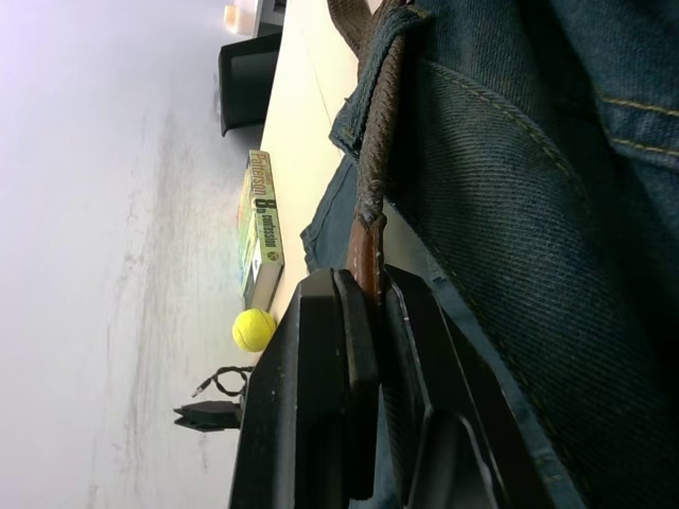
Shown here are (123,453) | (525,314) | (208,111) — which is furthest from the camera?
(208,111)

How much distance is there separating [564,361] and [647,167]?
57 millimetres

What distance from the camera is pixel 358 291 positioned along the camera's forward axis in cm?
8.0

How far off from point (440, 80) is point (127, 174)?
0.874 meters

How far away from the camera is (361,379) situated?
6.4 cm

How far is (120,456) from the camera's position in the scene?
55.2 centimetres

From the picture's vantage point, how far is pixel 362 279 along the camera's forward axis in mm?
84

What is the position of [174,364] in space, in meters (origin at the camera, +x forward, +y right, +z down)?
(0.644, -0.252, 0.170)

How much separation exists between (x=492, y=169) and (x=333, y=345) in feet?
0.206

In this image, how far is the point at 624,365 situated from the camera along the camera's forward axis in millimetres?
76

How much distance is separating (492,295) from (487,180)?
0.028 m

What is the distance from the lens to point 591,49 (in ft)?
0.354

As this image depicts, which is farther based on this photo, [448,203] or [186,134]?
[186,134]

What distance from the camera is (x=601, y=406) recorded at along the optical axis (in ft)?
0.246

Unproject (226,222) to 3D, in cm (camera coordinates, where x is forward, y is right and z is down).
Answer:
(83.2, -22.1, -6.5)

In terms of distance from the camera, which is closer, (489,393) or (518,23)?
(489,393)

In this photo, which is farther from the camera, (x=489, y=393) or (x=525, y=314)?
(x=525, y=314)

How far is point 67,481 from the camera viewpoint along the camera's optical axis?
0.526m

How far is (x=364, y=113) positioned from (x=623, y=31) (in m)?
0.069

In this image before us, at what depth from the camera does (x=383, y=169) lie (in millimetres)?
100

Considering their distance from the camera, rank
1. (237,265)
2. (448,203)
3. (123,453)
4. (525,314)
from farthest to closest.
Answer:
(237,265) → (123,453) → (448,203) → (525,314)

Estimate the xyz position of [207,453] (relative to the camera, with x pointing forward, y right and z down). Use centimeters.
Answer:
(57.5, -18.0, 27.7)
